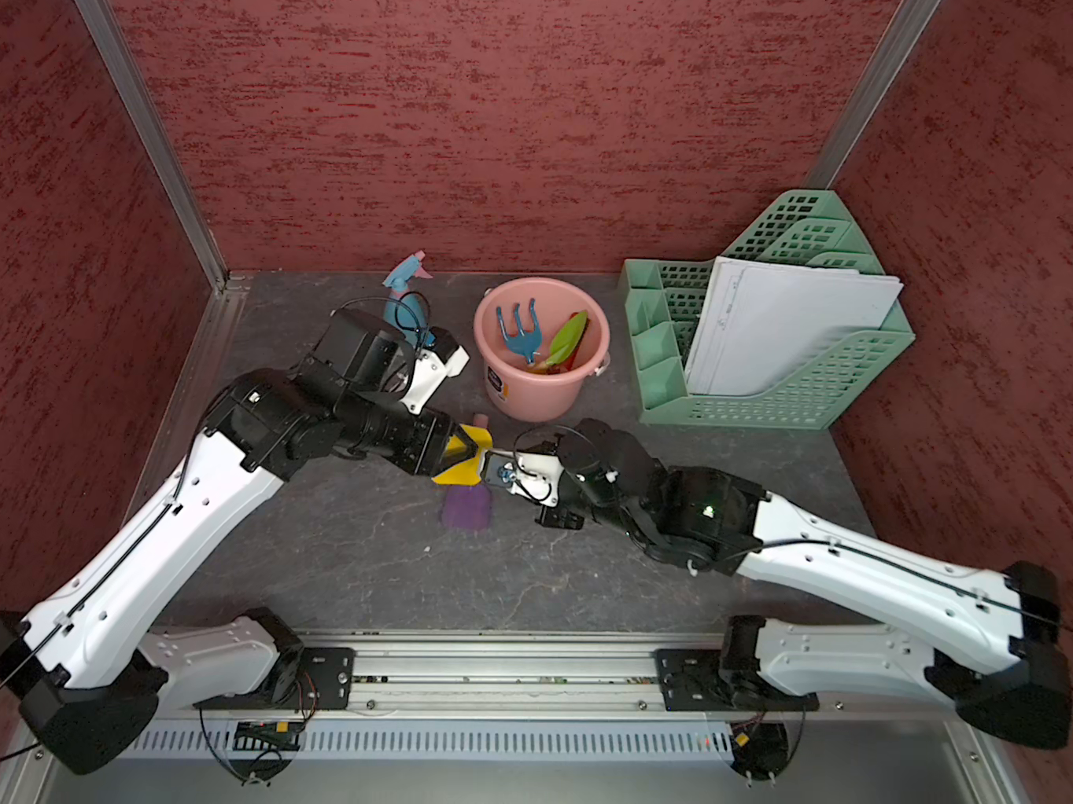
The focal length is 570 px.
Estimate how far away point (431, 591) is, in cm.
82.9
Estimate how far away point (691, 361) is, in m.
0.957
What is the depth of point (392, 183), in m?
1.086
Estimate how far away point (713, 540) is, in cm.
47.1
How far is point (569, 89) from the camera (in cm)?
93.9
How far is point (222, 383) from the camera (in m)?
1.067
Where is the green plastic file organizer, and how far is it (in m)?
(665, 299), 1.086 m
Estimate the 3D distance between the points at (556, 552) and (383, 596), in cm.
26.5
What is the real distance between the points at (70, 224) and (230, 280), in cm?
45.9
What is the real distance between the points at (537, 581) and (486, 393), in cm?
31.8
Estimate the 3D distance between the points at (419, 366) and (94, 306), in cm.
58.0
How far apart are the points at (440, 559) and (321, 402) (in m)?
0.471
